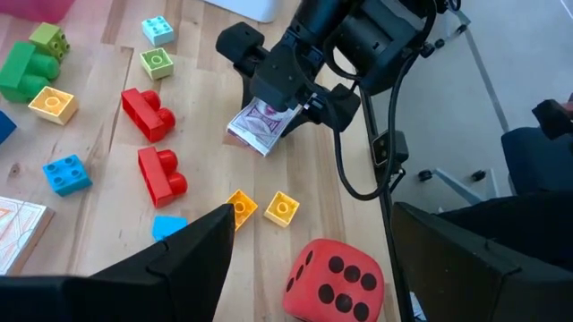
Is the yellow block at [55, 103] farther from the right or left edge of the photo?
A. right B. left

A

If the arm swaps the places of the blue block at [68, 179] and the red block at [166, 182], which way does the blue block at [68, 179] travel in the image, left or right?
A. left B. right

B

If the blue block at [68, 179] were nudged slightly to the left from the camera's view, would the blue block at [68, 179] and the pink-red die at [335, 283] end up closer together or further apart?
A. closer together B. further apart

B

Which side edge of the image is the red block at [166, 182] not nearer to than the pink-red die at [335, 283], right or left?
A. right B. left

A

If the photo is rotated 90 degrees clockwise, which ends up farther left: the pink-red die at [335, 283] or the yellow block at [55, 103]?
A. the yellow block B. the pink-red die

B

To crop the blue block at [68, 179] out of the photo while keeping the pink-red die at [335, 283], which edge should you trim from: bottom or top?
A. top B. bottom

A

